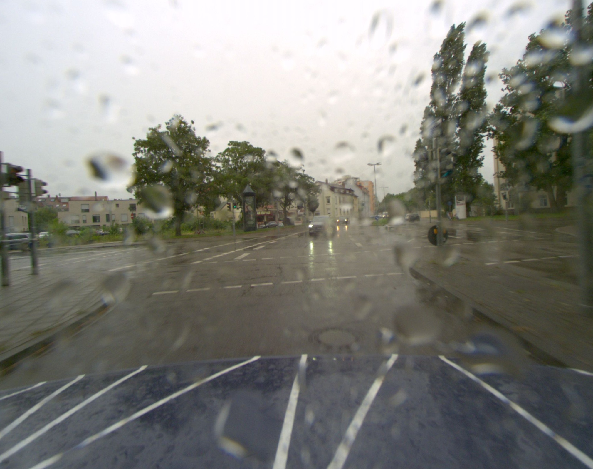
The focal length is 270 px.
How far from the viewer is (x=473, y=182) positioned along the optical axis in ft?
144

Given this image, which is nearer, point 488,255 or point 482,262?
point 482,262

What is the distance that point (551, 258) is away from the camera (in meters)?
8.22

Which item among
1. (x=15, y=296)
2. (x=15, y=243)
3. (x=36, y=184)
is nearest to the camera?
(x=15, y=296)

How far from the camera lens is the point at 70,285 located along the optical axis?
306 inches

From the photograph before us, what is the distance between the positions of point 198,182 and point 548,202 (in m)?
55.6

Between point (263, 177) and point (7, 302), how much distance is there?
2900 centimetres

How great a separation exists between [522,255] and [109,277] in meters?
13.9

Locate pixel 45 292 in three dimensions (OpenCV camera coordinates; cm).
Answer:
(-626, 142, 699)

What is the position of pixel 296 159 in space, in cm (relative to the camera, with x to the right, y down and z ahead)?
(10, -1184, 4181)

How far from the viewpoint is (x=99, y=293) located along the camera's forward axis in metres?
6.60

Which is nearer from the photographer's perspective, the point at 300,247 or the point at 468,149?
the point at 300,247

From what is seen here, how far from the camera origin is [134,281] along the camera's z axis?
822 centimetres

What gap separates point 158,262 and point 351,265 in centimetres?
825

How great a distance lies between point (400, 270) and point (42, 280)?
36.5 ft

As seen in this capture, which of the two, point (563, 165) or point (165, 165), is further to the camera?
point (563, 165)

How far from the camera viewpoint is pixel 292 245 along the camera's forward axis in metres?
15.6

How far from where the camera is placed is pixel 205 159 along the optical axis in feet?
91.9

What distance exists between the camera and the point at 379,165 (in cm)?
3735

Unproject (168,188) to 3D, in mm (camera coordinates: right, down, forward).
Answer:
(-12599, -4575, 26677)

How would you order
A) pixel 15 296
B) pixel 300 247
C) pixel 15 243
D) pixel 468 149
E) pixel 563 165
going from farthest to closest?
pixel 468 149, pixel 563 165, pixel 15 243, pixel 300 247, pixel 15 296

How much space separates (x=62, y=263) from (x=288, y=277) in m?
12.5

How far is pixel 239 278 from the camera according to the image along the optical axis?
7694mm
